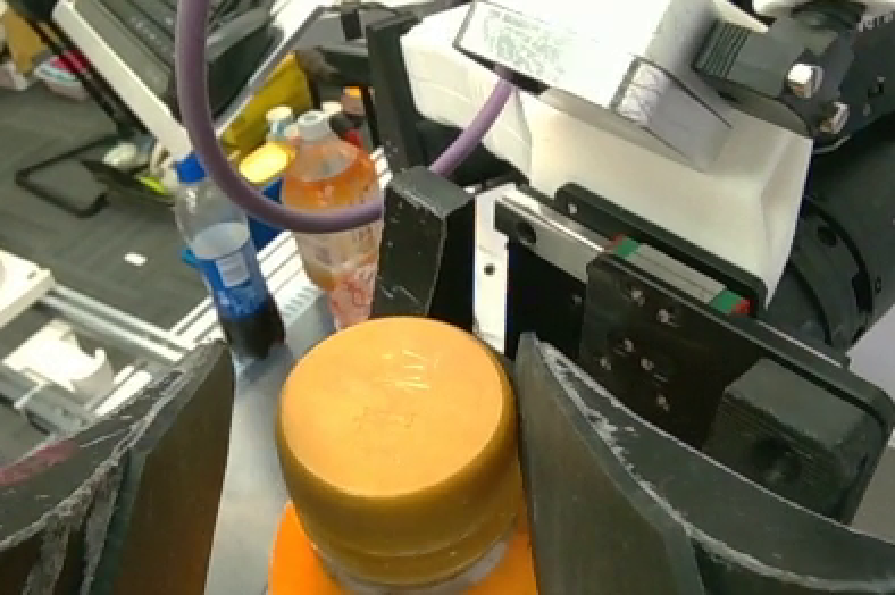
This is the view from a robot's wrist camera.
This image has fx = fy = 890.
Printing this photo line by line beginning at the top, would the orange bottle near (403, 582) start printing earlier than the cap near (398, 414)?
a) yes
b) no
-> b
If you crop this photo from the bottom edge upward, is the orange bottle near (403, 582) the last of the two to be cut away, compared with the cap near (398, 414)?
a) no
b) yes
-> a
